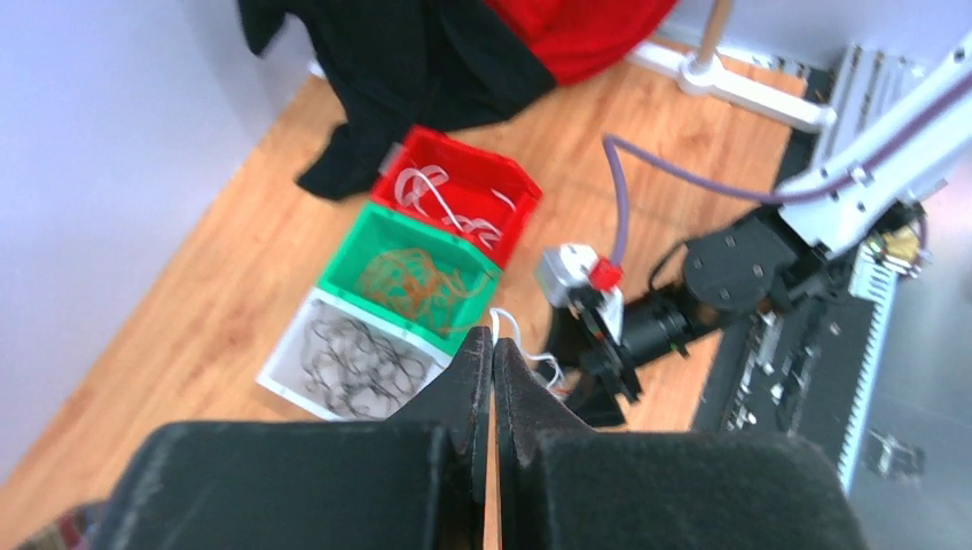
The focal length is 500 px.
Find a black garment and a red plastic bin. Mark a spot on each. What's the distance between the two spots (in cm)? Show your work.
Black garment: at (426, 63), depth ~ 66.7 cm
Red plastic bin: at (491, 195), depth ~ 67.3 cm
Difference across the image ~ 19.8 cm
Depth difference = 67.3 - 66.7 = 0.6 cm
Total distance = sqrt(difference across the image**2 + depth difference**2) = sqrt(19.8**2 + 0.6**2) = 19.8 cm
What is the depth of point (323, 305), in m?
0.563
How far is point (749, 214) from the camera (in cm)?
38.7
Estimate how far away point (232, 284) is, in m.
0.661
